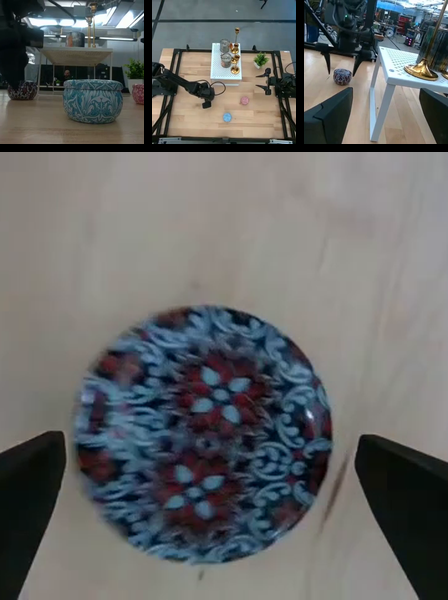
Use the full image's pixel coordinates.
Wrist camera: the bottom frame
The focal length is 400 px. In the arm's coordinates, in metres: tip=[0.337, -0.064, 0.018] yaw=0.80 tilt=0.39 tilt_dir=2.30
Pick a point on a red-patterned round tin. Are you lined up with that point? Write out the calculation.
Red-patterned round tin: at (200, 432)
Where the gripper would land: (208, 450)
Offset right in the image ≈ -0.003 m
Offset up in the image ≈ 0.006 m
Image right, in the arm's axes = (cos(yaw), sin(yaw)) = (cos(0.80), sin(0.80)) = (0.697, 0.717)
Image up, in the arm's axes = (-sin(yaw), cos(yaw)) = (-0.717, 0.697)
Move = offset right × image right + offset up × image up = -0.003 × (0.697, 0.717) + 0.006 × (-0.717, 0.697) = (-0.006, 0.002) m
Target = tip + move = (0.337, -0.064) + (-0.006, 0.002) = (0.331, -0.062) m
Distance to move = √((-0.006)² + 0.002²) = 0.006 m
Lined up (within 0.02 m)? 0.006 < 0.02, so yes
